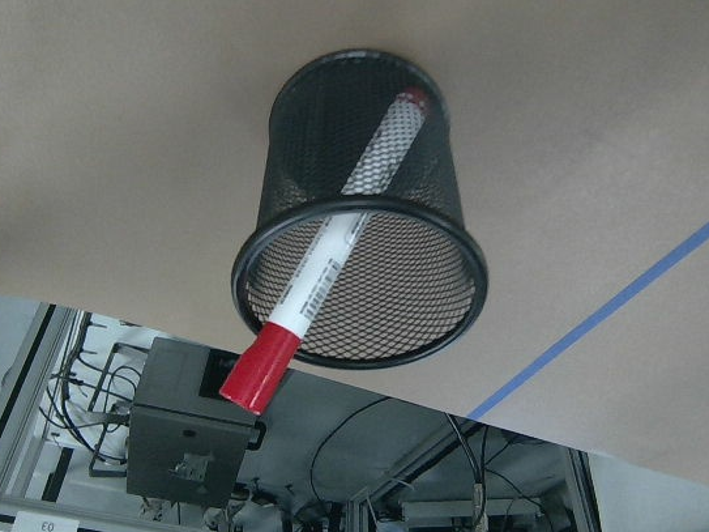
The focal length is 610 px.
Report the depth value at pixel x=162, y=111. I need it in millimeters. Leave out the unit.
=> 275
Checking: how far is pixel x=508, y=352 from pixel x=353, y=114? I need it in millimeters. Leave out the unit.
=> 237
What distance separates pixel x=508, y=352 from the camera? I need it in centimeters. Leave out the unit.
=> 40.8
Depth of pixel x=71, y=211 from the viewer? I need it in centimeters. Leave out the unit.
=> 31.6
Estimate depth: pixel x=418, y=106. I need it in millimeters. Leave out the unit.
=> 246
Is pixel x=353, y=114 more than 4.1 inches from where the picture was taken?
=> yes
